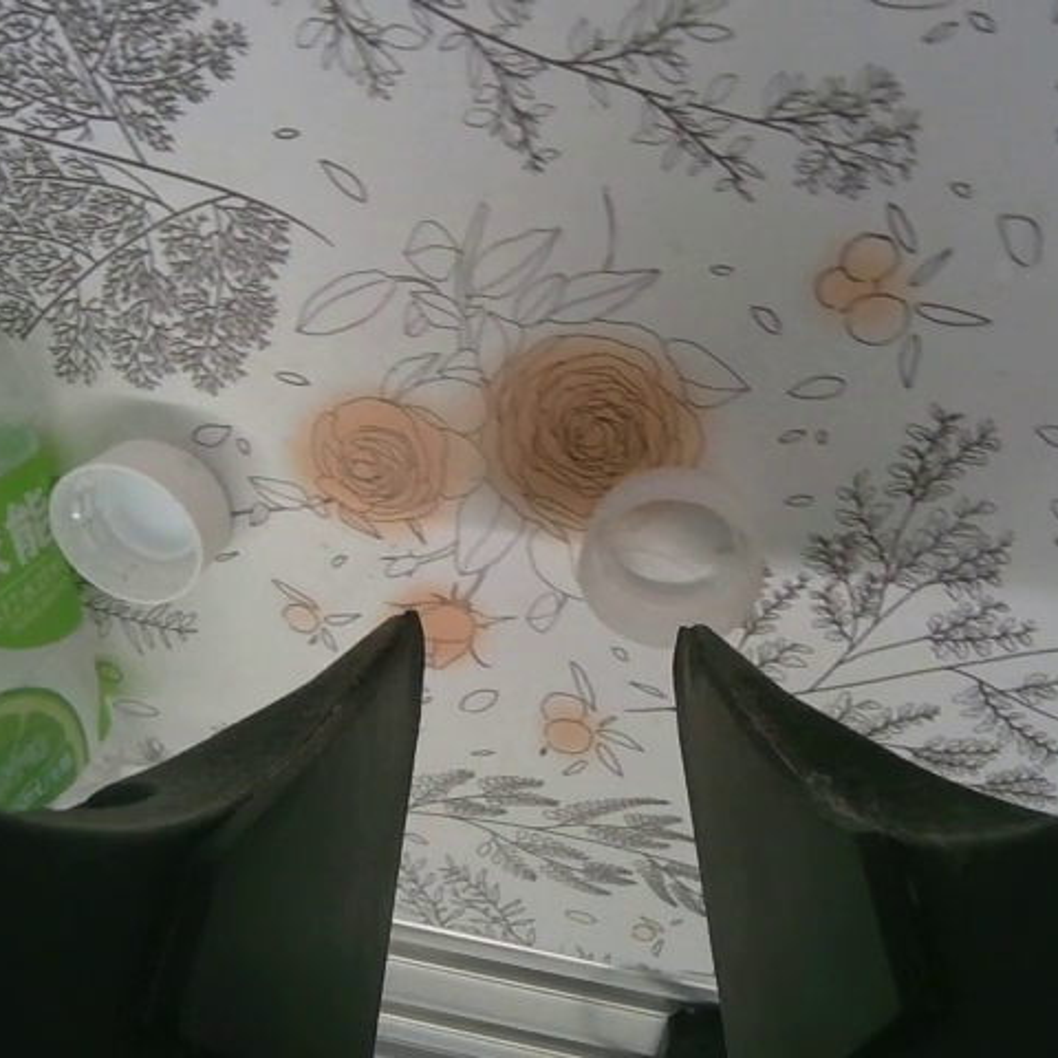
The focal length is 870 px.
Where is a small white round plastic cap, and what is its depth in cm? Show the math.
Location: (139, 516)
Edge pixels: (76, 467), (204, 569)
Size in pixels = sqrt((204 - 76)^2 + (569 - 467)^2) = 164 px
Physical size ≈ 3.0 cm
Depth = focal length * physical size / size in pixels = 870 * 3.0 / 164 = 15.9 cm
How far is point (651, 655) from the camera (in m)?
0.178
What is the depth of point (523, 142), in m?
0.134
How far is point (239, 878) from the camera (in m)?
0.063
